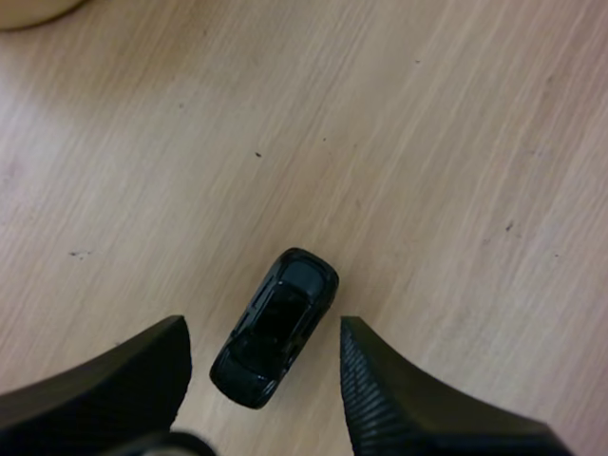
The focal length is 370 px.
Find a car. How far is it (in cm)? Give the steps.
Location: (292, 299)
Opposite edges: (231, 399), (318, 257)
Apparent span = √((318 - 231)² + (399 - 257)²) = 167 px
Physical span ≈ 6.7 cm
Distance from the camera = focal length · physical span / apparent span = 370 · 6.7 / 167 = 14.8 cm
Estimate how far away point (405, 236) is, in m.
0.161
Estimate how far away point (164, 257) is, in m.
0.166
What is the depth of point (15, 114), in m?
0.172
